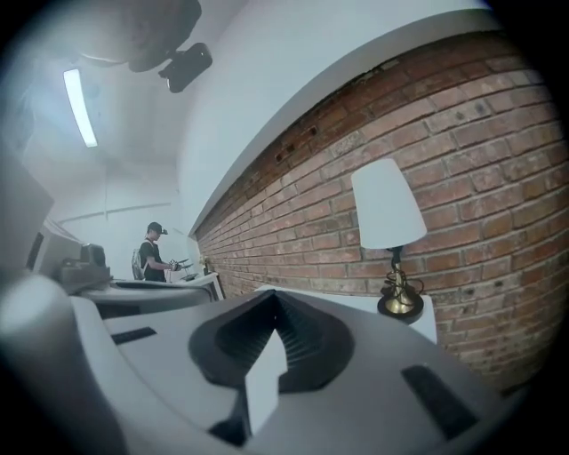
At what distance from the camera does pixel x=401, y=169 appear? 277 millimetres
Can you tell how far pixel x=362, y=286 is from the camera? 401 millimetres
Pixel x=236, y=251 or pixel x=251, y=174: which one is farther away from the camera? pixel x=236, y=251
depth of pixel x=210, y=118 717 millimetres
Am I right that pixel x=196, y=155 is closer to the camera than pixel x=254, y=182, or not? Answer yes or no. no
